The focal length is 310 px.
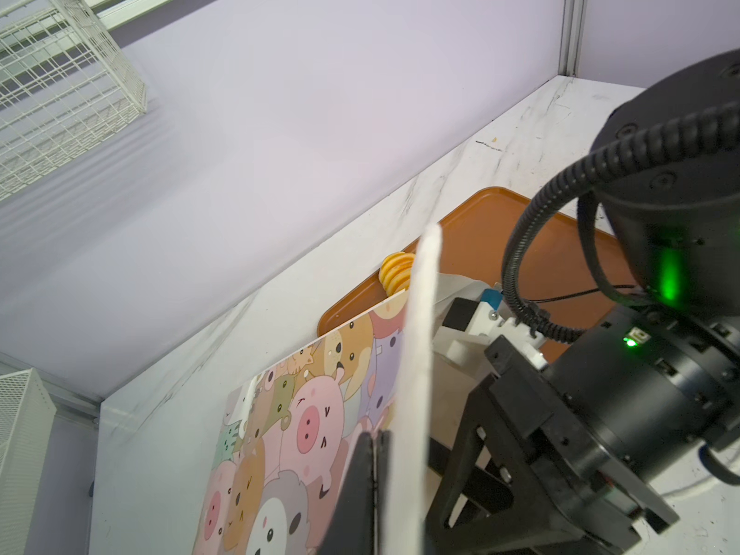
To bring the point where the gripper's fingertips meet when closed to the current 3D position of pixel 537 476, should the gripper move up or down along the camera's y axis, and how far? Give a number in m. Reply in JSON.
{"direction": "down", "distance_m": 0.027}

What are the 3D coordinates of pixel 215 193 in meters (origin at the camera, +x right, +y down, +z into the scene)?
(-0.244, -0.125, 0.501)

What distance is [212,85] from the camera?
0.431 meters

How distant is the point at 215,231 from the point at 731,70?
1.881ft

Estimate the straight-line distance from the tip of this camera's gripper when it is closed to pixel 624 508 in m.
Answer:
0.110

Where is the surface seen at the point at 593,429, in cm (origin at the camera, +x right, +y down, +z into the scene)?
(9.4, 6.0, 13.0)

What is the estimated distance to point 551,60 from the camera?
711 mm

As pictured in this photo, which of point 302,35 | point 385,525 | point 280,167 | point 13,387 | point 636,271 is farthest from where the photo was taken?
point 280,167

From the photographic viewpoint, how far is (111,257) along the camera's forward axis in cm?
47.6

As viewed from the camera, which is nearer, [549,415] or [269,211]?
[549,415]

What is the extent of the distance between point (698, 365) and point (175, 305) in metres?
0.640

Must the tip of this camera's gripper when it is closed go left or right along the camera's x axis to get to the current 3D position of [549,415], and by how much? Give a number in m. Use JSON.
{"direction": "right", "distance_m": 0.071}

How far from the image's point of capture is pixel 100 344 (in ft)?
1.733

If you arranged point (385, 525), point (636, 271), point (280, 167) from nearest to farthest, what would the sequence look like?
point (385, 525), point (636, 271), point (280, 167)

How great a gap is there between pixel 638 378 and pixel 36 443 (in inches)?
19.01

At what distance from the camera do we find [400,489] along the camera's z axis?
7.1 centimetres

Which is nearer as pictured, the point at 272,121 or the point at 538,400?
the point at 538,400

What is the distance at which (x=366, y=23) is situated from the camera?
0.484 metres

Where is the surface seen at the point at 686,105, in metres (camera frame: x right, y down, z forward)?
(0.101, -0.051, 0.096)

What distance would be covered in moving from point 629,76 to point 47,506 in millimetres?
1204

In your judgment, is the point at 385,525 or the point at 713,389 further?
the point at 713,389

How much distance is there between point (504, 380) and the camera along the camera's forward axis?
0.148m

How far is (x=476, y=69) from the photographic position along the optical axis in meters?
0.622

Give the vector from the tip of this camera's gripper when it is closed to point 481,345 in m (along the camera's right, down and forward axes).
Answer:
(0.074, -0.006, 0.117)

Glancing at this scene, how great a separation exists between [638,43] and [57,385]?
120.9cm

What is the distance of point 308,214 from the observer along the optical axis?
0.595m

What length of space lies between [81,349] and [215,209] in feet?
0.993
